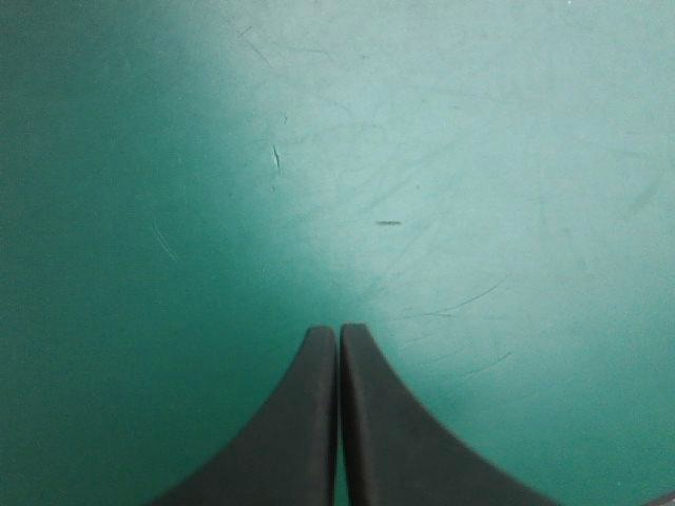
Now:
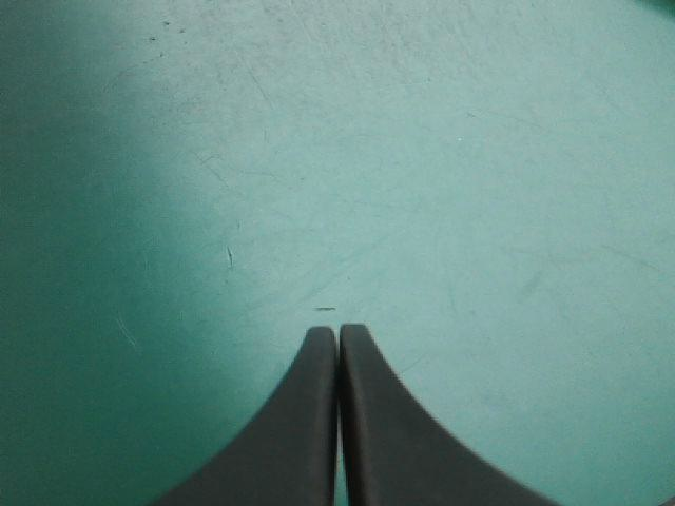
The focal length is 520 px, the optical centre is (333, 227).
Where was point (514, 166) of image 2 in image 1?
[638, 40]
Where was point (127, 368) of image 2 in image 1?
[167, 283]
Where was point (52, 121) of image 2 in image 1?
out of view
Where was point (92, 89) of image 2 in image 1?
out of view
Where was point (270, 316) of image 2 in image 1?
[325, 230]
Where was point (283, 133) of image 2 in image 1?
out of view
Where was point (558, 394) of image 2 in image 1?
[659, 328]
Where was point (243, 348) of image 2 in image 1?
[294, 265]
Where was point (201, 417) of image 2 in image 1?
[251, 339]
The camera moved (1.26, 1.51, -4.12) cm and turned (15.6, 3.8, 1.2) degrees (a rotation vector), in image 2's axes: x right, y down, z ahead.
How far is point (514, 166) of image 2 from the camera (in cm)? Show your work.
Match in image 1: (638, 40)
Lens distortion: small
Corrected for the turn = (638, 40) rotated by (-15.6, -3.8, -1.2) degrees = (576, 187)
Shift in x = 576 - 514 = 62 px
Pixels from centre = 576 - 333 = 243 px
Depth = (focal length * move right - pixels from centre * move ahead) / shift = (520 * 1.26 - 243 * (-4.12)) / 62 = (655.2 - (-1001.16)) / 62 = 1656.36 / 62 = 26.7 cm
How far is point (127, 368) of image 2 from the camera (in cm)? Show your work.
Match in image 1: (167, 283)
Lens distortion: small
Corrected for the turn = (167, 283) rotated by (-15.6, -3.8, -1.2) degrees = (117, 442)
Shift in y = 442 - 368 = 74 px
Pixels from centre = 442 - 227 = 215 px
Depth = (focal length * move down - pixels from centre * move ahead) / shift = (520 * 1.51 - 215 * (-4.12)) / 74 = (785.2 - (-885.8)) / 74 = 1671 / 74 = 22.6 cm
